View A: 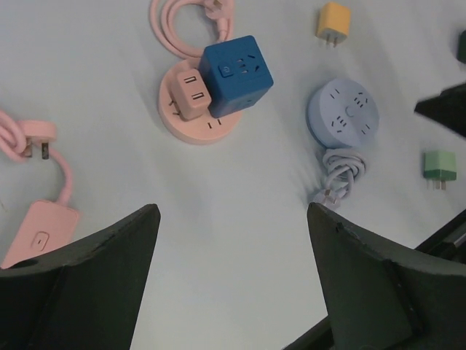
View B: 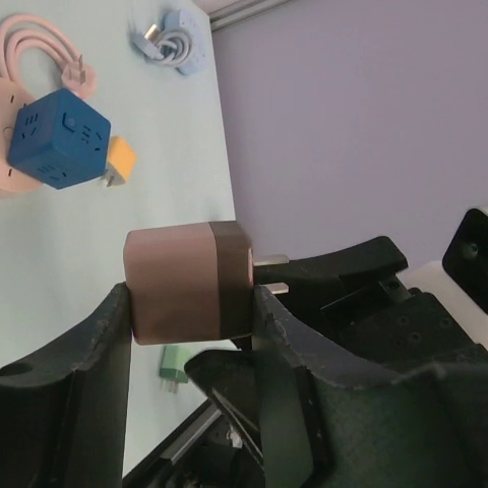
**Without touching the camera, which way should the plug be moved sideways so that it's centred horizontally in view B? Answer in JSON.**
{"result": "right"}

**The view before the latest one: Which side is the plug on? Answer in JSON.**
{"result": "right"}

